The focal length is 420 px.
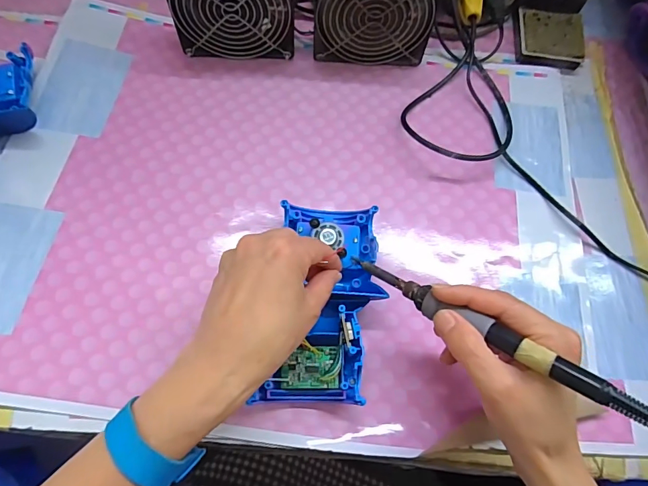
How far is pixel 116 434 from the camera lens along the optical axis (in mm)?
232

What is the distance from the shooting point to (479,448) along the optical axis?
0.324 m

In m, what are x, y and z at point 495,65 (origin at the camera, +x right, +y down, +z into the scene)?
(0.193, -0.201, 0.467)

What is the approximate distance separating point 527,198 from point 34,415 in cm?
45.5

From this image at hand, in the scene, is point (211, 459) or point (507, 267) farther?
point (211, 459)

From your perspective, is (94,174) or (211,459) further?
(211,459)

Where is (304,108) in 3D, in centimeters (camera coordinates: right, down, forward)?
(-2.0, -13.9, 42.8)

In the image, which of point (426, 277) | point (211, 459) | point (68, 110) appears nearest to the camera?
point (426, 277)

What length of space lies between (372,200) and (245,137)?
0.142 m

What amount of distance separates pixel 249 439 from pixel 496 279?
0.796 feet

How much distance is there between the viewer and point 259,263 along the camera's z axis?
255mm

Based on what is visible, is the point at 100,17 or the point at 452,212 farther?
the point at 100,17

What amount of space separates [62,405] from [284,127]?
30.2cm

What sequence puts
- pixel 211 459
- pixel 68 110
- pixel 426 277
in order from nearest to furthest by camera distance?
1. pixel 426 277
2. pixel 68 110
3. pixel 211 459

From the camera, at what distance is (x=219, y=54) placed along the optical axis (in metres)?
0.448

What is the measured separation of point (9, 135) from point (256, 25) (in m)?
0.260

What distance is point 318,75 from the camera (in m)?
0.450

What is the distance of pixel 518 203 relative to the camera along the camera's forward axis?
404mm

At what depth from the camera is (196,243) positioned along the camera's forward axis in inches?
14.59

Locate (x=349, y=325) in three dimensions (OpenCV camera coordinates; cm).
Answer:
(1.9, 6.1, 31.8)

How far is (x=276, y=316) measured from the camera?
24.8 cm

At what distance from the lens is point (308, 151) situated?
41.2 cm

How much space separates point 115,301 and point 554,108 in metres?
0.471
